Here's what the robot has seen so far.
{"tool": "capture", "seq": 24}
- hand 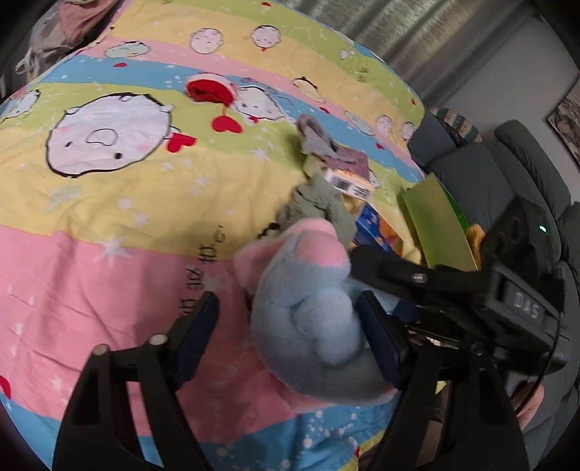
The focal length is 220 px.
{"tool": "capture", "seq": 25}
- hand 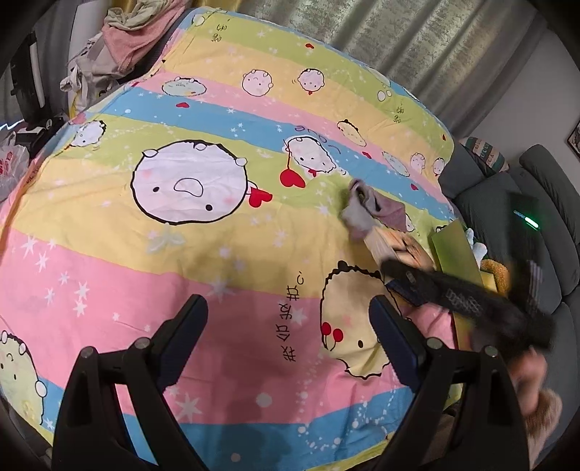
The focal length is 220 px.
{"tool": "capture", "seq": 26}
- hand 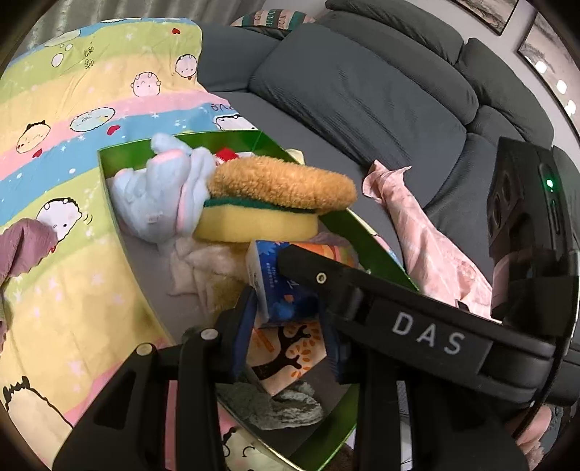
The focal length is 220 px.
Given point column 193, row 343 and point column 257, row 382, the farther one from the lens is point column 257, row 382.
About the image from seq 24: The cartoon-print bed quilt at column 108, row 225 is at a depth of 11.6 centimeters.
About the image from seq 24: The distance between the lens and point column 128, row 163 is 14.6 centimeters.
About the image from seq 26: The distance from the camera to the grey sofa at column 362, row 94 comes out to 50.1 centimeters.
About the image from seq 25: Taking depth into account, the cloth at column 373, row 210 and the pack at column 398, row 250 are 13.1 centimeters apart.
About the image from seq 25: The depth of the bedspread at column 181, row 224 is 20.3 centimeters.
